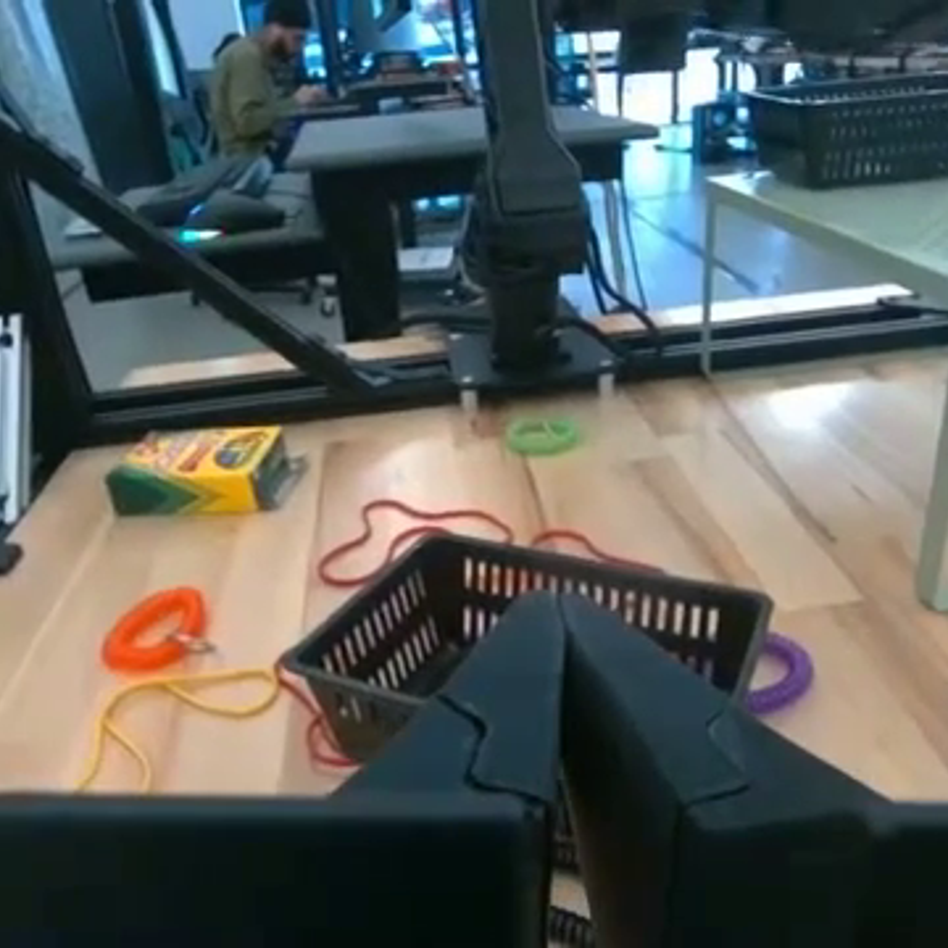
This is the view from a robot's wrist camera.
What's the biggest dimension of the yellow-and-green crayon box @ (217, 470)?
~0.115m
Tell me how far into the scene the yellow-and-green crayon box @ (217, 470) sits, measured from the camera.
~0.538m
